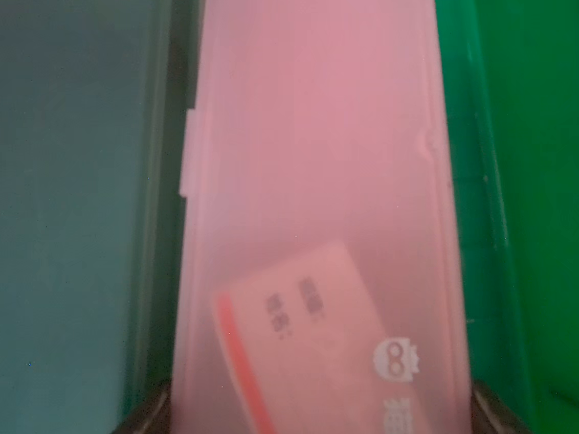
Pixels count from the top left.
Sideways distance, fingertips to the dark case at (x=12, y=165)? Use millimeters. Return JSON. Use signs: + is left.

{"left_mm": 97}

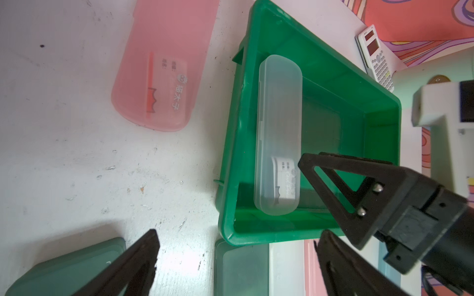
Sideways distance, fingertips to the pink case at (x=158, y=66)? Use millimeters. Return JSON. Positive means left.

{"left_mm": 81}

